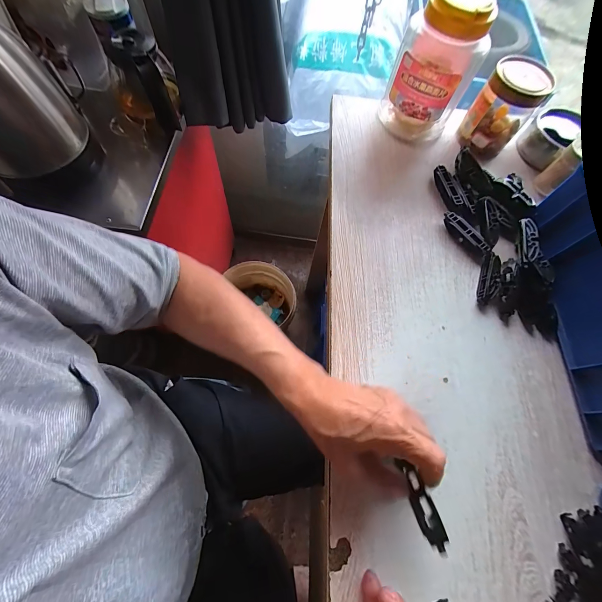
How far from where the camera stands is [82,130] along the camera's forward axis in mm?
438

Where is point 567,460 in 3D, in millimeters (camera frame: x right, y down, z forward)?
(295, 176, 318)

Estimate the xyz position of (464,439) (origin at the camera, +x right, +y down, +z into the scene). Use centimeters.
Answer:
(18.3, 15.4, 31.9)

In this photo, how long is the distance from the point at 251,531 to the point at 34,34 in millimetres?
1122

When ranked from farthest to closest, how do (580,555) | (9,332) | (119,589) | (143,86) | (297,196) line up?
(297,196) > (143,86) > (580,555) > (119,589) > (9,332)

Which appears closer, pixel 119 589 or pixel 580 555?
pixel 119 589

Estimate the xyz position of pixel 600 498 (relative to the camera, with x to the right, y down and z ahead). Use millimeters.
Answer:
(318, 210, 304)

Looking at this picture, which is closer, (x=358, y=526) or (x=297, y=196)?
(x=358, y=526)

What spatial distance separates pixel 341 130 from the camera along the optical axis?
48.6cm

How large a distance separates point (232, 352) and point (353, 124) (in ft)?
1.439

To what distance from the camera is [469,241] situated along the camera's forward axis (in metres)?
0.410

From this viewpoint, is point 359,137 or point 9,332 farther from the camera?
point 359,137

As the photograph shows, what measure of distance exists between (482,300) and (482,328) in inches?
1.48

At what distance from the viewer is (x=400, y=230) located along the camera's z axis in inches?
16.58

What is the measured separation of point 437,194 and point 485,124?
145 mm

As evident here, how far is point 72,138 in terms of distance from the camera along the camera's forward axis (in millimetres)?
419

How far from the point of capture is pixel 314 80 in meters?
0.929

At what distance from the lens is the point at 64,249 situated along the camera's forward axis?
224mm

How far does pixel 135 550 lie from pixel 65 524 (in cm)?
7.8

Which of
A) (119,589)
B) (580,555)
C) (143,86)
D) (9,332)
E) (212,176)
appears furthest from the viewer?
(212,176)

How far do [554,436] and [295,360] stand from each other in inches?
12.15

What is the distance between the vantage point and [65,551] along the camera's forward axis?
191 millimetres

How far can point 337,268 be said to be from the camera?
39.0 cm
